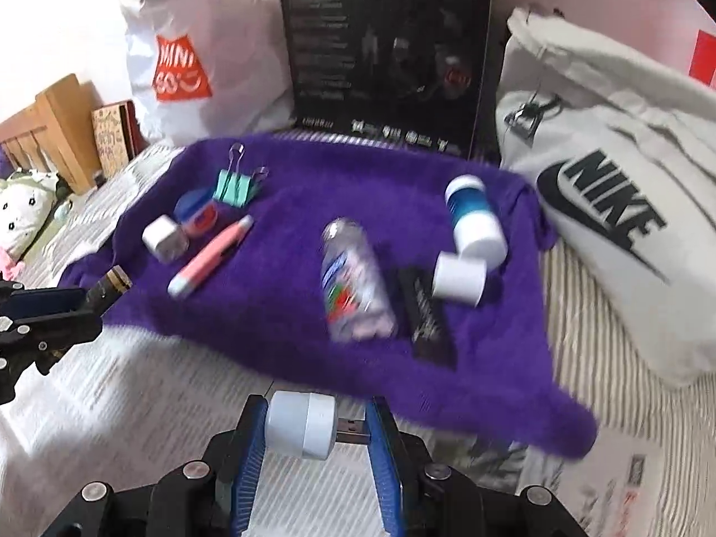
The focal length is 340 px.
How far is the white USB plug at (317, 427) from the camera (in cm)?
11.5
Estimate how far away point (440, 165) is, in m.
0.264
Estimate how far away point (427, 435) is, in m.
0.177
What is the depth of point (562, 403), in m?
0.139
